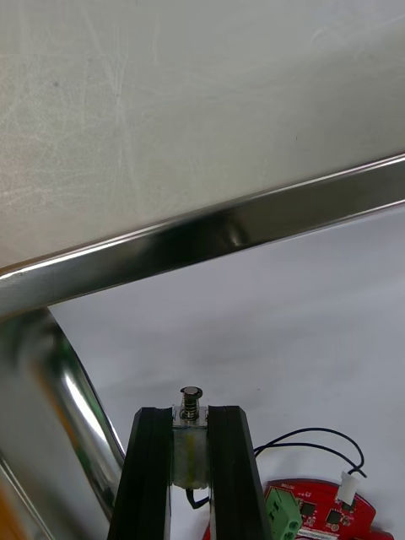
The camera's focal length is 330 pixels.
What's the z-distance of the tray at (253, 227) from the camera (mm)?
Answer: 78 millimeters, roughly.
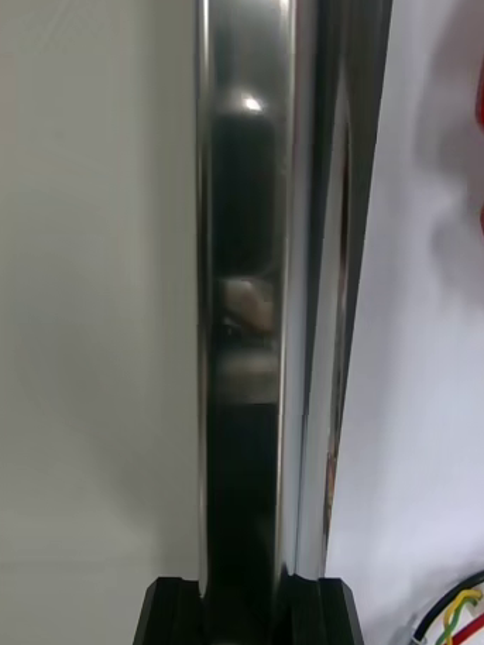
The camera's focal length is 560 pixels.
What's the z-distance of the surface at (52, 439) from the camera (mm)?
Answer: 111 millimeters, roughly.
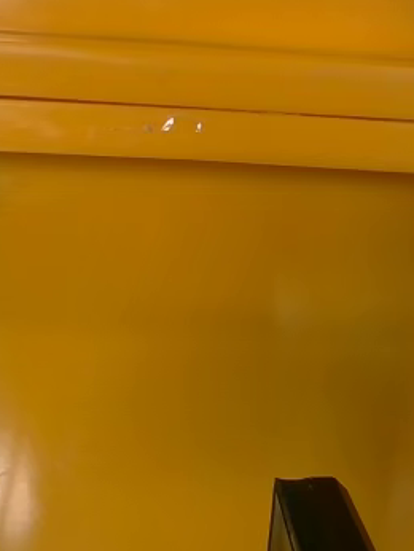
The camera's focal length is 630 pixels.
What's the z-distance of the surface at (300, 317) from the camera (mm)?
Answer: 275 millimeters, roughly.
